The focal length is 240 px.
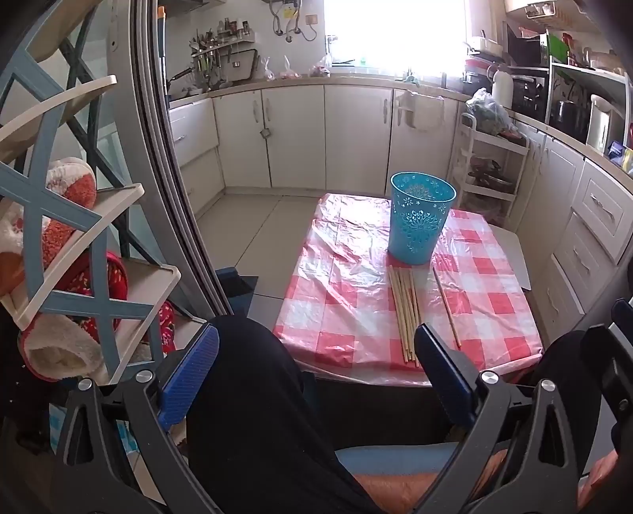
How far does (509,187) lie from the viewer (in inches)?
36.55

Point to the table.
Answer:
(316, 336)

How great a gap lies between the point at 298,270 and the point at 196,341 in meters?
0.379

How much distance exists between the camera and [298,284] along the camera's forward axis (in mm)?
443

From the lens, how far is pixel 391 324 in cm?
37.2

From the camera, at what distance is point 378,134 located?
1198 millimetres

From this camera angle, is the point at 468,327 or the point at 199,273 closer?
the point at 468,327

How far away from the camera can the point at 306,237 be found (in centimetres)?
55.1

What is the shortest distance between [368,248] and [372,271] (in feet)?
0.237

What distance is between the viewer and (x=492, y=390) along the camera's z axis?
5.5cm

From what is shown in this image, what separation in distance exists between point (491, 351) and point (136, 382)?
44.3 cm

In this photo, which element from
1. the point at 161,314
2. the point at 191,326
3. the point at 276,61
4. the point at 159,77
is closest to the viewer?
the point at 159,77

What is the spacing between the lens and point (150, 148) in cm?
32.4

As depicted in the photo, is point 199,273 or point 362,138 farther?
point 362,138

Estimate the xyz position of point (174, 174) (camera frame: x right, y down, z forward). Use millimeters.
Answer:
(-272, -160, 399)

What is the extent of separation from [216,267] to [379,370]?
3.269ft

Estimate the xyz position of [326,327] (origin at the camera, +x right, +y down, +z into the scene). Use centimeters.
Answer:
(1.9, 11.1, 37.0)

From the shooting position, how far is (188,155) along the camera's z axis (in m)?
1.160
